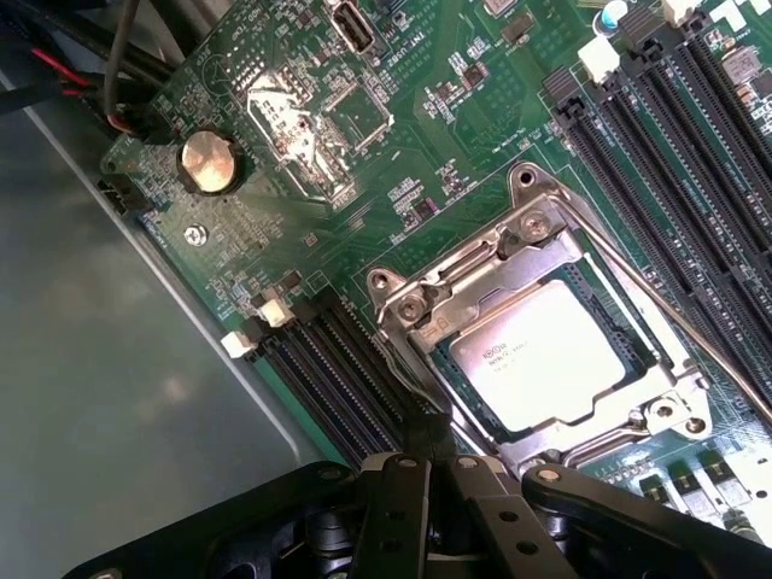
the round coin battery breadth - 2.2 centimeters
grip width for the chip - 4.2 centimeters
distance from camera to the cover - 14.0 centimeters
